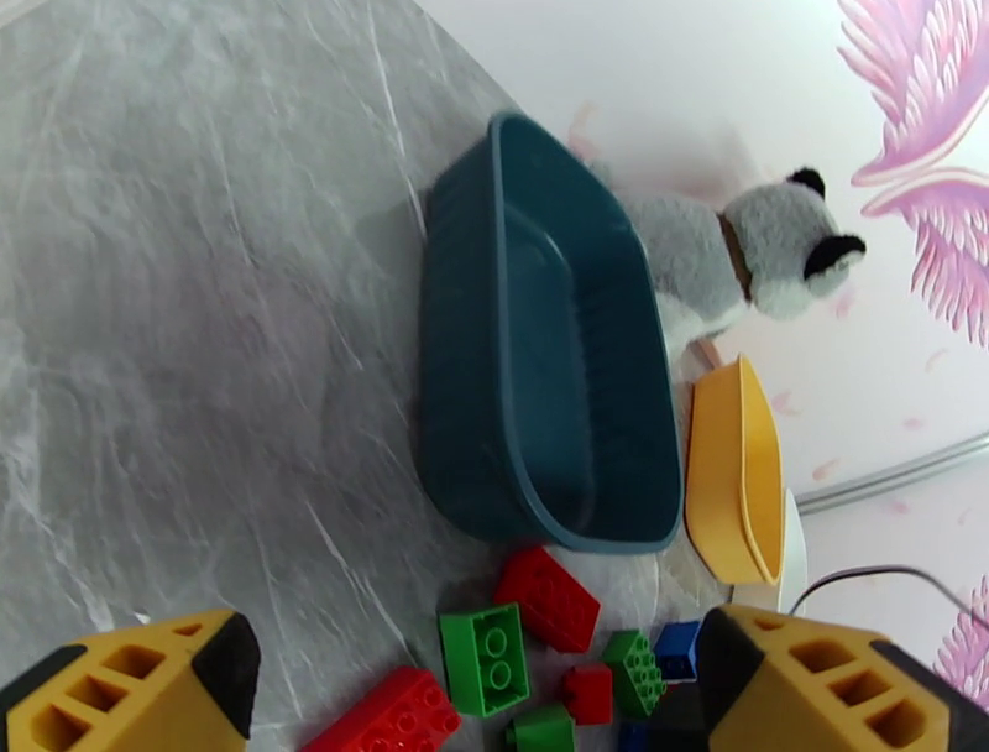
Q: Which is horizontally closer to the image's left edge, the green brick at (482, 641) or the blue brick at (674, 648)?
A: the green brick
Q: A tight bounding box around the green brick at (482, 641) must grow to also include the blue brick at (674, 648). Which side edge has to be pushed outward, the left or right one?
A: right
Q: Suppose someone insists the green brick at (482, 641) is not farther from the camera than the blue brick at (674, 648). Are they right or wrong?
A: right
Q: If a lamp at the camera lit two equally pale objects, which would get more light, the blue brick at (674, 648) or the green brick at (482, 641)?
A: the green brick
